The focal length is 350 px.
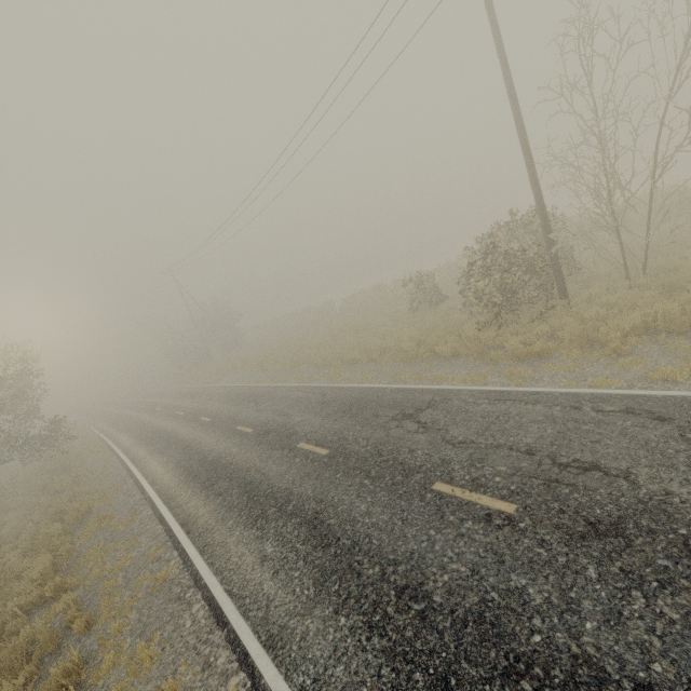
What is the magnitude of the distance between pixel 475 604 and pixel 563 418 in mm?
4012

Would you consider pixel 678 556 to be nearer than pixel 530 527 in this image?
Yes

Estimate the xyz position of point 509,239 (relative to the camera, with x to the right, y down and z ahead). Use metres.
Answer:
(6.56, -4.27, 13.86)

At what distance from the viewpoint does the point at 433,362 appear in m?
12.7

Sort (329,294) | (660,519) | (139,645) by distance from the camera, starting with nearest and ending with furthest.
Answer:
(660,519)
(139,645)
(329,294)

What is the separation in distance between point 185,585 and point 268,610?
2.67 meters

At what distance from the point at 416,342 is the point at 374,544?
10957 millimetres

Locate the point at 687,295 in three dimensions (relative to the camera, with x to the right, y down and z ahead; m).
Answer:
(8.71, -1.28, 8.80)

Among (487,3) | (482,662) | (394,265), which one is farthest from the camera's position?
(394,265)

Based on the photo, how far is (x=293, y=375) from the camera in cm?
1912

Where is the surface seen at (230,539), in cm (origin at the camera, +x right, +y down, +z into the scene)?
(-251, 424, 755)

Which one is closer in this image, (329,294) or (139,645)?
(139,645)

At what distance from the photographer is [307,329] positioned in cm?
3177

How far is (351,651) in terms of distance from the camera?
171 inches

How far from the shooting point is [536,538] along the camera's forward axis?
4.64m

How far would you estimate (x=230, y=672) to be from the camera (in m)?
4.96

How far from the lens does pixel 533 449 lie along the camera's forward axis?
20.3 ft

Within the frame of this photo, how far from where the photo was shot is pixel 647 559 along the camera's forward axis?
3.88 metres

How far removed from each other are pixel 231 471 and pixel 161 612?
13.6 ft

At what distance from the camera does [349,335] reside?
75.0ft

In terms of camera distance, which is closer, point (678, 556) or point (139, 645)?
point (678, 556)

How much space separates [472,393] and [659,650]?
6.12 metres
